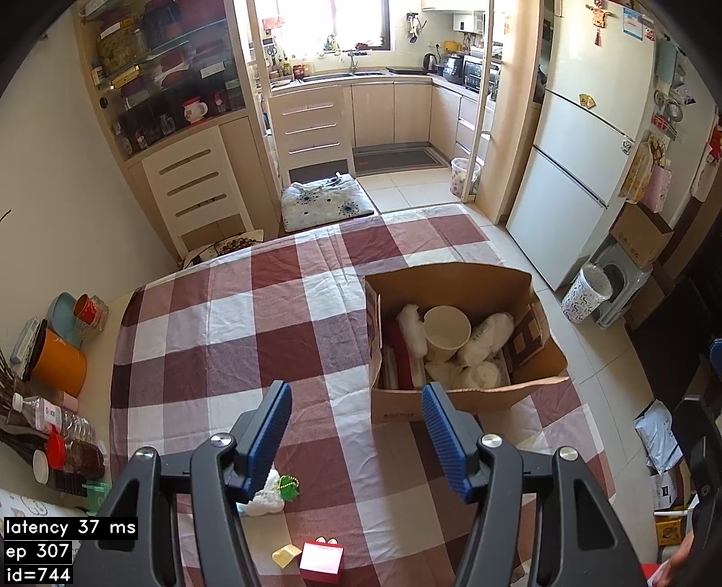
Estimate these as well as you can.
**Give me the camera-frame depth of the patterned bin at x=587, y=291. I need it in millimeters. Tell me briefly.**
Somewhere near 1042 millimeters.

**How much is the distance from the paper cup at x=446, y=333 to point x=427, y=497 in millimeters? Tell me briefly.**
Approximately 241 millimeters.

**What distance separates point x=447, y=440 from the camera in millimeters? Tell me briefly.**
It's roughly 83 millimeters from the lens.

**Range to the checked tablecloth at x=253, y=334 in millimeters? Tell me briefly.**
Approximately 472 millimeters.

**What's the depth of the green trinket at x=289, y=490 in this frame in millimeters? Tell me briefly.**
About 311 millimeters.

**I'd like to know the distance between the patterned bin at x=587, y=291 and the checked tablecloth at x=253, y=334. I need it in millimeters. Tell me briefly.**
I get 1486 millimeters.

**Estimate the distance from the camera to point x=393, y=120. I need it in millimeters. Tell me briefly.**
It's roughly 2082 millimeters from the lens.

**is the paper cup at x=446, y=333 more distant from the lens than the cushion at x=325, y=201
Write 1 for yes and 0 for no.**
0

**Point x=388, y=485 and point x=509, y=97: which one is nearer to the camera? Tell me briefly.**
Point x=388, y=485.

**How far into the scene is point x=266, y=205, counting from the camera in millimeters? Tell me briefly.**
I'd say 1171 millimeters.

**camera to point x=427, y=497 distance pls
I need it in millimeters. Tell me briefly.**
I'd say 313 millimeters.

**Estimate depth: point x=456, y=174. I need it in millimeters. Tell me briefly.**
It's roughly 1732 millimeters from the lens.

